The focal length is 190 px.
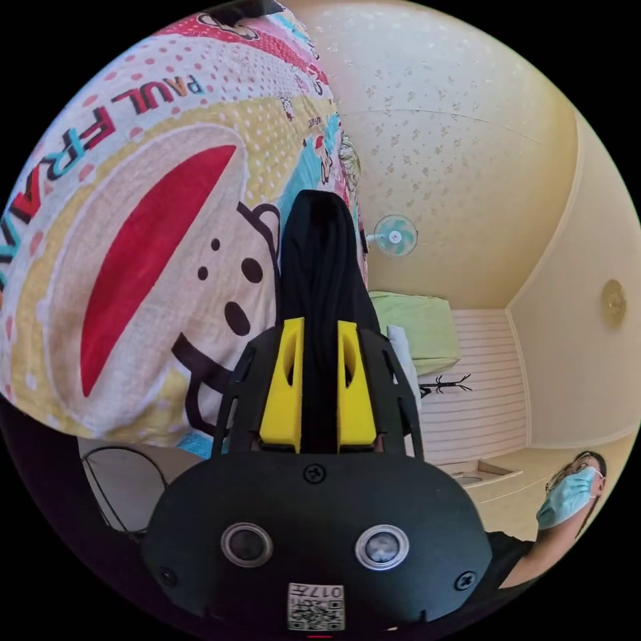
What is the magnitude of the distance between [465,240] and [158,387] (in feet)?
7.351

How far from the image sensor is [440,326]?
6.768 ft

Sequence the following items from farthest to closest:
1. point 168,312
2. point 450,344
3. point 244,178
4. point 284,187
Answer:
point 450,344 → point 284,187 → point 244,178 → point 168,312

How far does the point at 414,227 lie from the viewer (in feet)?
4.133

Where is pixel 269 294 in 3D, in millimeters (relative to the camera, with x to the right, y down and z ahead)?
(-47, -29, 158)

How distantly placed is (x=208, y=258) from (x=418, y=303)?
8.141ft

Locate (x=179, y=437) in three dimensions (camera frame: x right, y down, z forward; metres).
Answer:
(-0.092, 0.070, 0.087)

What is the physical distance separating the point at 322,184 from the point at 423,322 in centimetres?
213.4

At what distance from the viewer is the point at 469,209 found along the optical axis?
1.180 m

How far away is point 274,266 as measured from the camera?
0.554 feet

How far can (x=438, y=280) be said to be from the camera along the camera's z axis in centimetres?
198.6

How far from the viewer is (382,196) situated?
50.61 inches

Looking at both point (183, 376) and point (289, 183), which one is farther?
point (289, 183)

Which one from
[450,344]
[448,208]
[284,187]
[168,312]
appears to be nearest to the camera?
[168,312]

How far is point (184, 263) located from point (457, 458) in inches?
110.47

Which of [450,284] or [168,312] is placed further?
[450,284]

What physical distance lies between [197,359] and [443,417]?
2577 mm

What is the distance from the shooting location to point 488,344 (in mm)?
2072

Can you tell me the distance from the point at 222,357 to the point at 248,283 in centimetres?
5.7

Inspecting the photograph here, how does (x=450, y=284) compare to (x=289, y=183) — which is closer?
(x=289, y=183)

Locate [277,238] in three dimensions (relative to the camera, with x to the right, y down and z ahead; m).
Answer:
(-0.048, -0.093, 0.179)

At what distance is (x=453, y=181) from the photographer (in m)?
1.023

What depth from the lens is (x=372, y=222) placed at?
151.6cm
